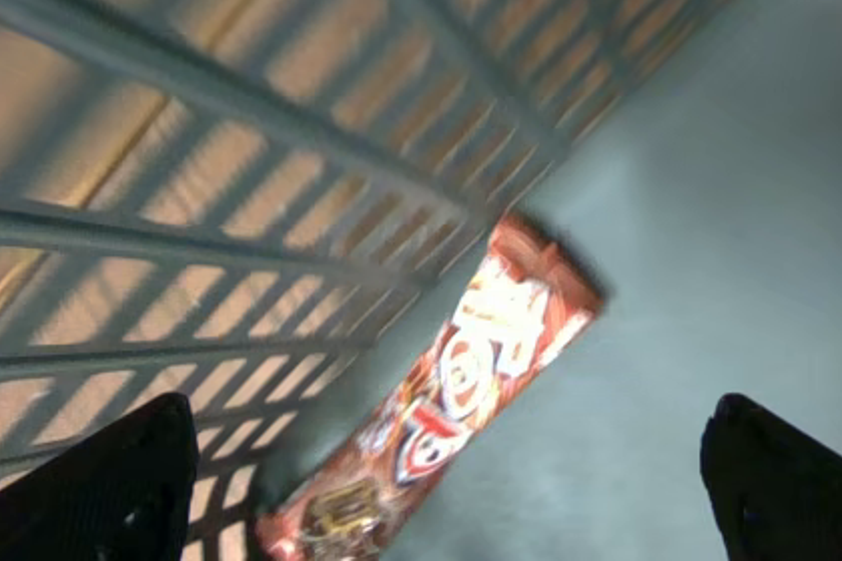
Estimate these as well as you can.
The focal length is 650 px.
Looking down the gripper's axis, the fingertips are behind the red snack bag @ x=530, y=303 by 155 mm.
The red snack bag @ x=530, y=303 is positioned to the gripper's right.
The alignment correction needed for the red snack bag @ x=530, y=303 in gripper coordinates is 35 mm right and 86 mm down.
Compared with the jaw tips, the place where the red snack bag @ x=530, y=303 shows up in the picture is higher.
